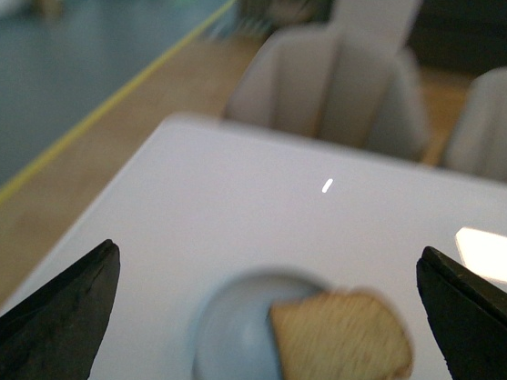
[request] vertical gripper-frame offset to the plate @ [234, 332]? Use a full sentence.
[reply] Measured in the wrist cam image, the plate @ [234, 332]'s vertical distance from the end effector's aim line is 292 millimeters down.
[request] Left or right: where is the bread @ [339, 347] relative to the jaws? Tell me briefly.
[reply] Measured against the claw, the bread @ [339, 347] lies right.
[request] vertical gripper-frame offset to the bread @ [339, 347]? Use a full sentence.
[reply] Looking through the wrist camera, the vertical separation between the gripper's forward line and the bread @ [339, 347] is 271 millimeters down.
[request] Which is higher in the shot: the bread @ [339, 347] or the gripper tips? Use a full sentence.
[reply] The gripper tips are higher in the shot.
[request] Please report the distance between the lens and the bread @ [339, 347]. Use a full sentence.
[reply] Along the camera's viewing axis, the bread @ [339, 347] is 376 millimeters out.
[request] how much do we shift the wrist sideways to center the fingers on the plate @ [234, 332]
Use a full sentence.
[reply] Compared with the fingertips, the plate @ [234, 332] sits off to the side by 7 millimeters left.
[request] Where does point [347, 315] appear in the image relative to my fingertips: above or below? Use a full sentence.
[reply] In the image, point [347, 315] is below the fingertips.
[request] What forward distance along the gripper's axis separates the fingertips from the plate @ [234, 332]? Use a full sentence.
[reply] Looking down the gripper's axis, the fingertips are behind the plate @ [234, 332] by 195 millimeters.
